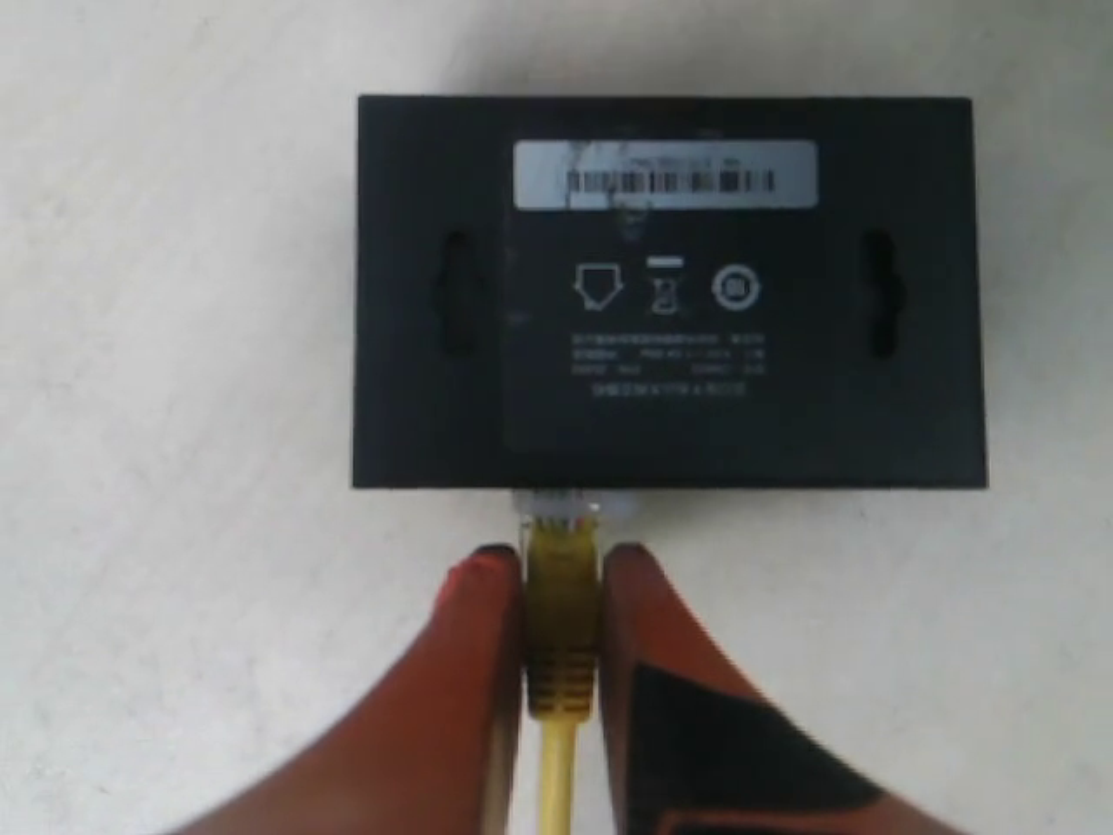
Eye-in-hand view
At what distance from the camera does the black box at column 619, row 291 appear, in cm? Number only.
11
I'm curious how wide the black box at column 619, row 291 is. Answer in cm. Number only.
5
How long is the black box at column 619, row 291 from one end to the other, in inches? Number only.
3
